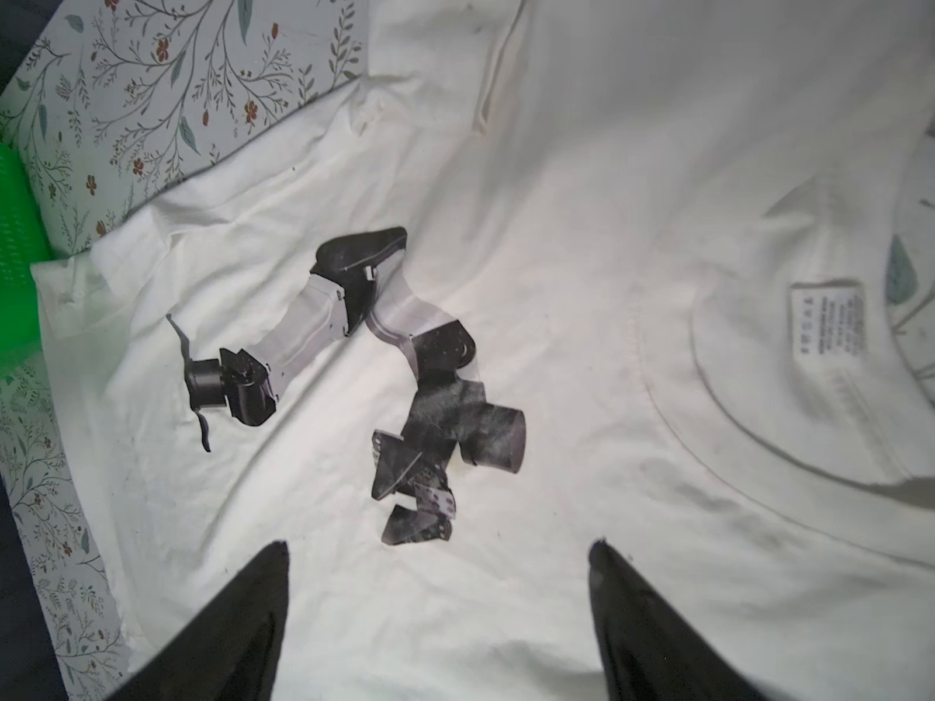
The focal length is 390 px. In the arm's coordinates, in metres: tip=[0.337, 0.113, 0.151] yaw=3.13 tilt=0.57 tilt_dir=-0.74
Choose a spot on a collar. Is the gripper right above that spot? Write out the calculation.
Collar: at (809, 485)
Going straight down, the gripper lands at: (542, 414)
Error right in the image ~ 0.117 m
Error up in the image ~ -0.019 m
Image right, in the arm's axes = (cos(yaw), sin(yaw)) = (cos(3.13), sin(3.13)) = (-1.000, 0.012)
Image up, in the arm's axes = (-sin(yaw), cos(yaw)) = (-0.012, -1.000)
Move = error right * image right + error up * image up = 0.117 * (-1.000, 0.012) + (-0.019) * (-0.012, -1.000) = (-0.117, 0.020) m
Target = tip + move = (0.337, 0.113) + (-0.117, 0.020) = (0.220, 0.133) m
Length of the move = sqrt((-0.117)**2 + 0.020**2) = 0.119 m
Lined up (within 0.02 m)? 0.119 >= 0.02, so no
